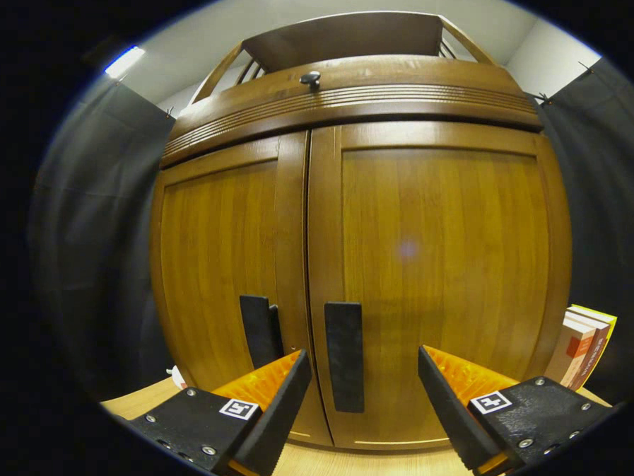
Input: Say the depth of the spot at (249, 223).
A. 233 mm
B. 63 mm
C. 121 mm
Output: A
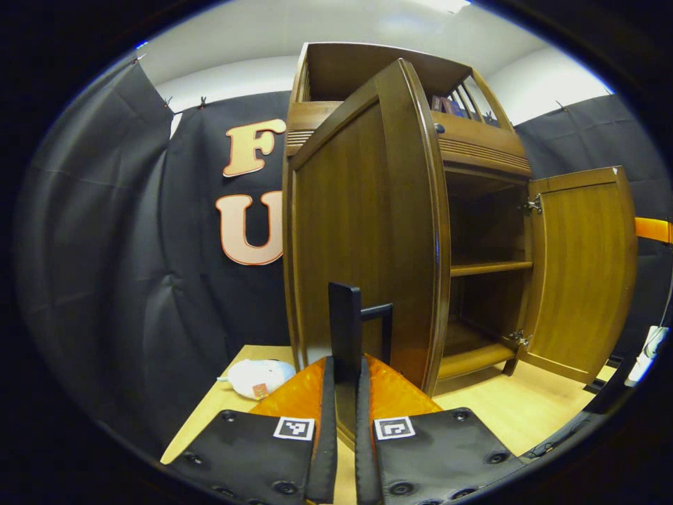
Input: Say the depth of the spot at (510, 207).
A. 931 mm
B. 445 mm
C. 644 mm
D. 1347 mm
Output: B
